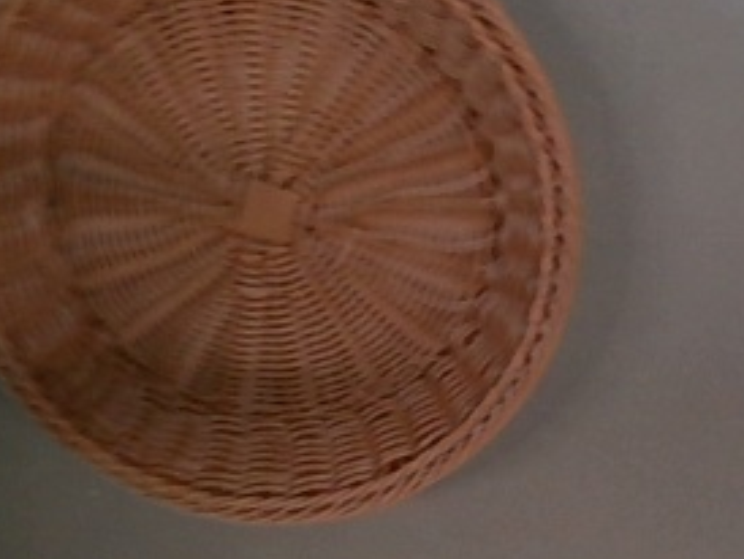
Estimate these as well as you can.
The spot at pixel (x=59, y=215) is 2 cm above the table.
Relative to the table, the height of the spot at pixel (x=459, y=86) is 2 cm.
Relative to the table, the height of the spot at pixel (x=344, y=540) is 0 cm.
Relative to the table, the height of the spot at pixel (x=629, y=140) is 0 cm.
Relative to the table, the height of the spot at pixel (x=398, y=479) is 6 cm.
